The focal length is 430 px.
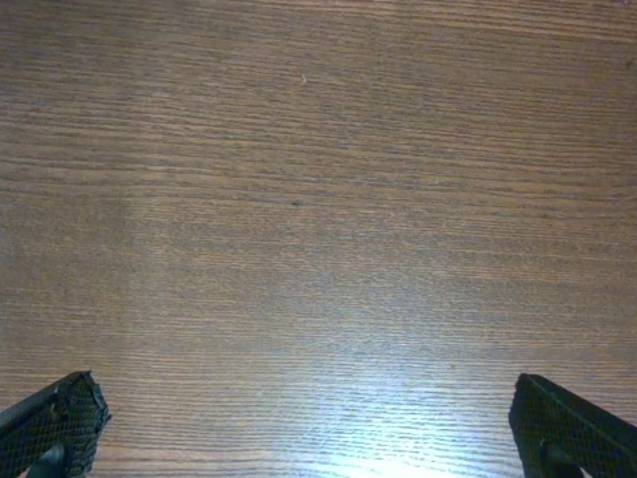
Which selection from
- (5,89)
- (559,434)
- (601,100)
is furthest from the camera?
(601,100)

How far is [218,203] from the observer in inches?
9.12

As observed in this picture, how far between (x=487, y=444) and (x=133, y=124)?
277 millimetres

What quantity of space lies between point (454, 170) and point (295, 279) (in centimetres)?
11.0

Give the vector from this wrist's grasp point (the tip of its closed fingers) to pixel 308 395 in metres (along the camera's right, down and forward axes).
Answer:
(-0.002, 0.055, 0.153)

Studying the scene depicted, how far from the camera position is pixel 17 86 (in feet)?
0.698

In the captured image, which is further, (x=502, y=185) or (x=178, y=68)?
(x=502, y=185)

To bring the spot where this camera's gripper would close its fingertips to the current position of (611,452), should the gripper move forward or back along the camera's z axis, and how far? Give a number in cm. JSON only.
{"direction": "back", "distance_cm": 2.8}

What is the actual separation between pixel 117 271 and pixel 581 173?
0.272 m

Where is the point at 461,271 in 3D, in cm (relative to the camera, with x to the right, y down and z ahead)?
(8.3, 1.9, 25.4)

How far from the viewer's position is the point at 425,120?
0.243 metres

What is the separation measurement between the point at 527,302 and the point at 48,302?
0.272m

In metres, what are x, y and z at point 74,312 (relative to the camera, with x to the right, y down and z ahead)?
(-0.131, 0.040, 0.227)

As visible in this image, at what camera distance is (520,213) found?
0.838ft

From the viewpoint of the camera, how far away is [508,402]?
265 millimetres

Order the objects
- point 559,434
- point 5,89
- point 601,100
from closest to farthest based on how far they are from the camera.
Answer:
point 559,434 → point 5,89 → point 601,100

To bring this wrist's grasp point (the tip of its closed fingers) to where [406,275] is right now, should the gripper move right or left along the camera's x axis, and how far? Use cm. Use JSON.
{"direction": "right", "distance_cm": 5.4}

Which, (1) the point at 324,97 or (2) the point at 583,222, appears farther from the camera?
(2) the point at 583,222

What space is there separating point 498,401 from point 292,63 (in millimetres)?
231

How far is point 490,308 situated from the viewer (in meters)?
0.258

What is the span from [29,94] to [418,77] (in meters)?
0.206

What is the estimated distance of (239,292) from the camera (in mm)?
237

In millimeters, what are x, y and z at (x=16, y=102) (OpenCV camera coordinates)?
(-155, -70, 213)

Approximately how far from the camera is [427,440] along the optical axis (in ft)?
0.854

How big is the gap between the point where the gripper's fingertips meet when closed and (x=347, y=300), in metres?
0.152

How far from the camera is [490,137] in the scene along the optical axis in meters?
0.249
